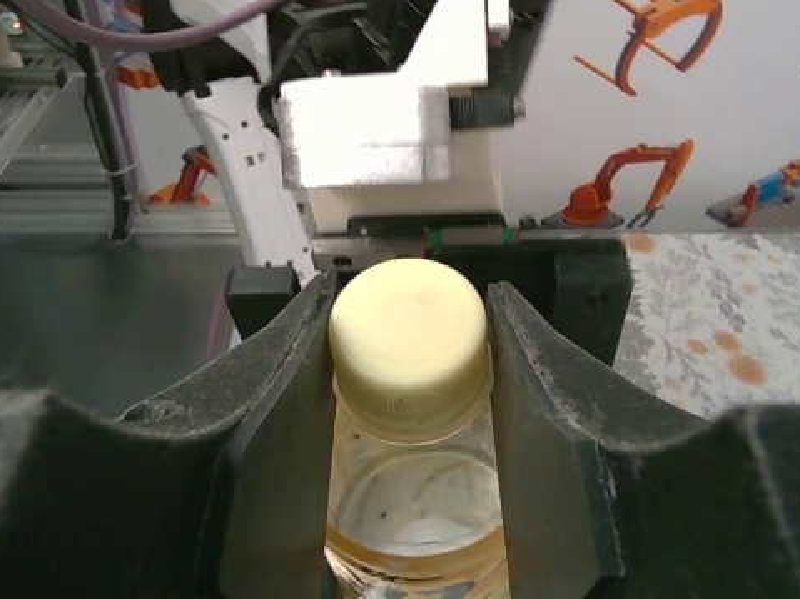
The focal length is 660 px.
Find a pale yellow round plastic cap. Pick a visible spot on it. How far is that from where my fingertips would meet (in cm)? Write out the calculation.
Where the fingertips would meet: pixel (416, 293), depth ≈ 14.9 cm
Pale yellow round plastic cap: pixel (408, 319), depth ≈ 12.4 cm
Ahead = object depth - fingertip depth = 12.4 - 14.9 = -2.5 cm
Right of the fingertips ≈ -0.1 cm
Down from the fingertips ≈ 0.2 cm
Straight-line distance = √(ahead² + right² + down²) = √((-2.5)² + (-0.1)² + 0.2²) = 2.5 cm
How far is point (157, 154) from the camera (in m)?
0.854
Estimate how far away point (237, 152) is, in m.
0.525
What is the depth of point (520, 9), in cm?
22.3
